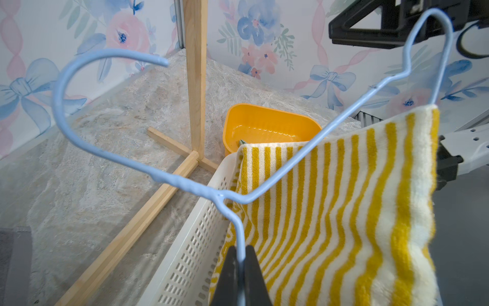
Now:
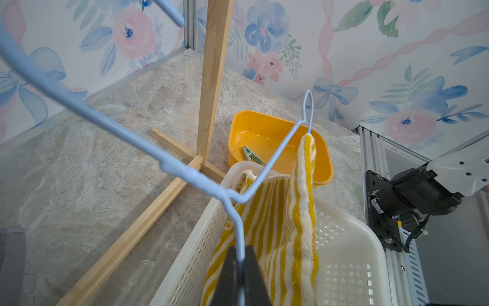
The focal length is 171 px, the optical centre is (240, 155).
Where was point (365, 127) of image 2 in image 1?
[366, 112]
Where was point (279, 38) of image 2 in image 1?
[271, 29]
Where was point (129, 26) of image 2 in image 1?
[122, 31]
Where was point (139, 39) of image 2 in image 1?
[133, 43]
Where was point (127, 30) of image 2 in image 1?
[121, 35]
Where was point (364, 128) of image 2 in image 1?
[365, 113]
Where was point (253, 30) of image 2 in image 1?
[244, 23]
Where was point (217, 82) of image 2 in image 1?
[201, 75]
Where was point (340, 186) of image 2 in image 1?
hidden
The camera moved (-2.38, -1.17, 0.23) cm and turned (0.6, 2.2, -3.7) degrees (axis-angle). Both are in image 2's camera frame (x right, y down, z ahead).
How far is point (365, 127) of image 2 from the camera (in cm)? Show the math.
Same point in image 1: (366, 112)
Lens distortion: small
Without the rotation = (366, 112) rotated by (-0.6, -2.2, 3.7) degrees = (358, 123)
Parallax in x = 358 - 365 = -7 px, too small to triangulate
Depth: about 65.5 cm
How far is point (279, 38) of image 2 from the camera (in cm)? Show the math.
Same point in image 1: (271, 29)
Lens distortion: small, but non-square pixels can throw off triangulation
Depth: about 57.7 cm
